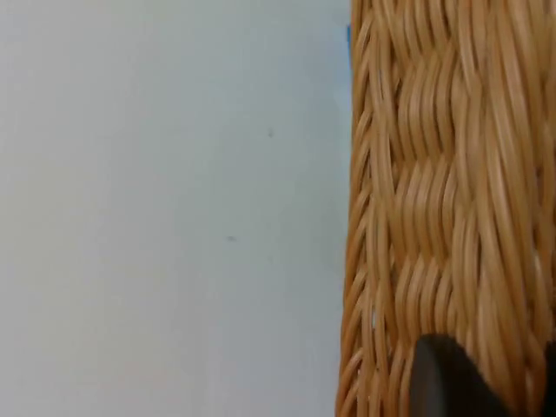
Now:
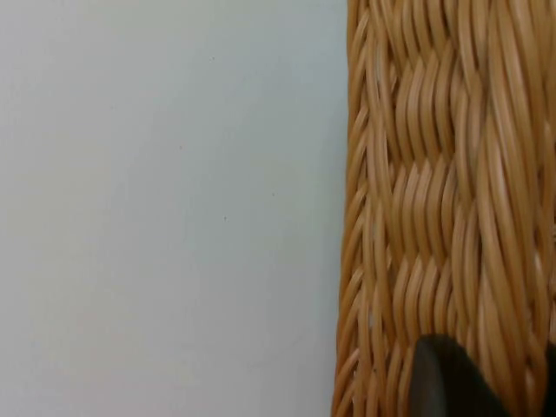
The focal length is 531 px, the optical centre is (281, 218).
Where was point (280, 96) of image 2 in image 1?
[54, 244]
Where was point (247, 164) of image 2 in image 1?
[8, 332]
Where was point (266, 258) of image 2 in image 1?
out of view
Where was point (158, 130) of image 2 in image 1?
out of view
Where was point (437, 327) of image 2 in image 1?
moved
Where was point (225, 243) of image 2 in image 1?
out of view
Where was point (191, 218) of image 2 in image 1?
out of view
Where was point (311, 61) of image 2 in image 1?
[99, 195]
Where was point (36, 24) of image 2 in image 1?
out of view
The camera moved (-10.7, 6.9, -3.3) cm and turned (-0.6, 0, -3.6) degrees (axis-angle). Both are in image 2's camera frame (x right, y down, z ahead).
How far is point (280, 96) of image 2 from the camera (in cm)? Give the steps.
In image 1: (54, 244)
Lens distortion: small
Corrected for the turn = (54, 244) rotated by (0.6, 0, 3.6) degrees = (53, 224)
Parallax in x = 53 - 280 = -227 px
Pixels from centre = 53 - 281 = -228 px
Depth = (focal length * move right - pixels from centre * move ahead) / parallax = (531 * (-10.7) - (-228) * (-3.3)) / (-227) = (-5681.7 - 752.4) / (-227) = -6434.1 / (-227) = 28.3 cm
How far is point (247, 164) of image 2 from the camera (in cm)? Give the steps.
In image 1: (8, 332)
Lens distortion: small
Corrected for the turn = (8, 332) rotated by (0.6, 0, 3.6) degrees = (2, 309)
Parallax in x = 2 - 247 = -245 px
Pixels from centre = 2 - 281 = -279 px
Depth = (focal length * move right - pixels from centre * move ahead) / parallax = (531 * (-10.7) - (-279) * (-3.3)) / (-245) = (-5681.7 - 920.7) / (-245) = -6602.4 / (-245) = 26.9 cm
